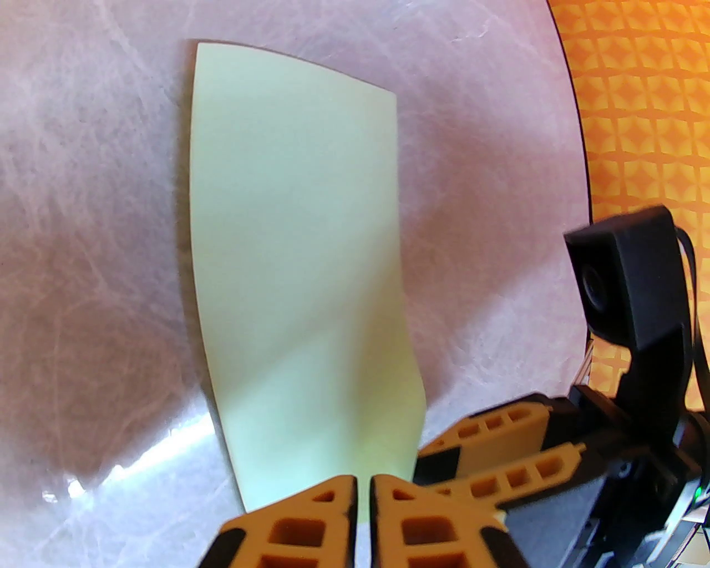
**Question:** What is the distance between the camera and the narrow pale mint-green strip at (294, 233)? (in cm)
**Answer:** Around 12.9 cm

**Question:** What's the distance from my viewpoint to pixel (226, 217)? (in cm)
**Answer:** Around 11.1 cm

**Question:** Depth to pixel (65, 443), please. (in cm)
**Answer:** Around 7.8 cm

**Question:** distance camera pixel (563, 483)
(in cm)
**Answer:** Around 8.9 cm

